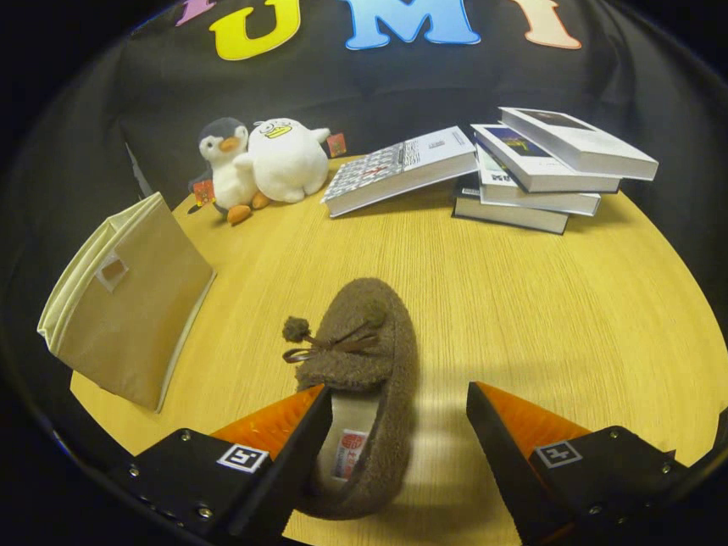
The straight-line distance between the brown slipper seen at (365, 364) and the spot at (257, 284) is 26.0 cm.
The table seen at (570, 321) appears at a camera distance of 22.4 cm.
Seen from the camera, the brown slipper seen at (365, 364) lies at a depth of 18.1 cm.
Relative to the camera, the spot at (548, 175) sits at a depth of 25.8 cm.
